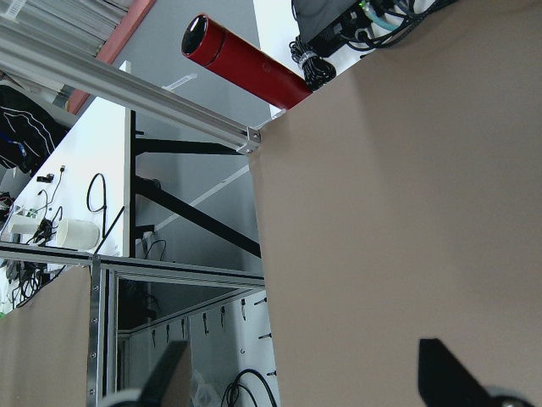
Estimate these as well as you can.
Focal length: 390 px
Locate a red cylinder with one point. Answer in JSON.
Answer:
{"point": [246, 60]}
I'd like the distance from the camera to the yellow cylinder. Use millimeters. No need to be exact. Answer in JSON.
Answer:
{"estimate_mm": null}
